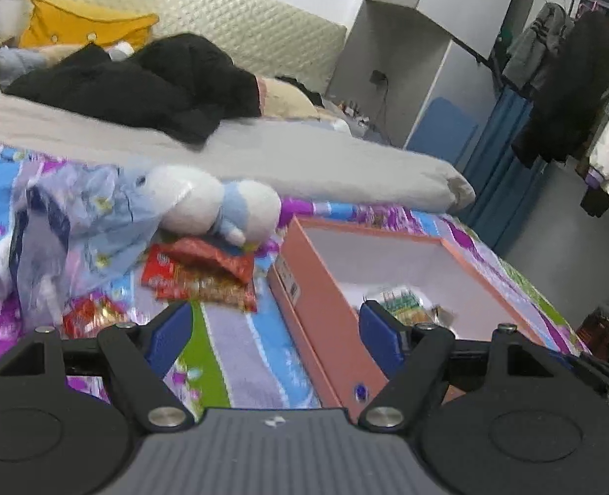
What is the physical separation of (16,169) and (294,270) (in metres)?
0.47

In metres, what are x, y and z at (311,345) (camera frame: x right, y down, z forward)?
(0.010, 0.122, 0.452)

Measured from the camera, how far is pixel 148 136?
0.73 m

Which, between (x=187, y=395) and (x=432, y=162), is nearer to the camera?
(x=187, y=395)

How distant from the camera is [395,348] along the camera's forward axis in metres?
0.11

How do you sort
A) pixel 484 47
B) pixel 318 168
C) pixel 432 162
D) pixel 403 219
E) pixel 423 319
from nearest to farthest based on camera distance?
pixel 423 319
pixel 318 168
pixel 403 219
pixel 432 162
pixel 484 47

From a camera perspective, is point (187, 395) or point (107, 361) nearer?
point (107, 361)

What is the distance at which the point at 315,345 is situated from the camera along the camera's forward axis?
1.464 ft

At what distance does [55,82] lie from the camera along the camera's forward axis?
0.63 meters

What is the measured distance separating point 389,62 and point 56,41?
6.653 feet

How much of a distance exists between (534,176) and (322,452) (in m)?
2.69

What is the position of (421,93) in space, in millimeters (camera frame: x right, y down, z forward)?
(734, -929, 2049)

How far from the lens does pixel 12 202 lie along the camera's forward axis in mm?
422

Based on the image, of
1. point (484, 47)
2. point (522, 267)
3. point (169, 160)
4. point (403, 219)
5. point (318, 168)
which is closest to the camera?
point (169, 160)

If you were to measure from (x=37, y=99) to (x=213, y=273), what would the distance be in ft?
1.90

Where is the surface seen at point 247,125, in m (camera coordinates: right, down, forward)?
(-0.162, -0.354, 1.024)

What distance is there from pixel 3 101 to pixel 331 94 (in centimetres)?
199.3

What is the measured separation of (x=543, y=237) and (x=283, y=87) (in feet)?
6.79

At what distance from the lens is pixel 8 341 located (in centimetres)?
28.3

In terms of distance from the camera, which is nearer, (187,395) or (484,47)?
(187,395)

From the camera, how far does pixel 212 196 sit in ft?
1.79

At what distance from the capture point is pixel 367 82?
227.9 centimetres

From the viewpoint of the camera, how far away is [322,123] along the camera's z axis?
133.6cm
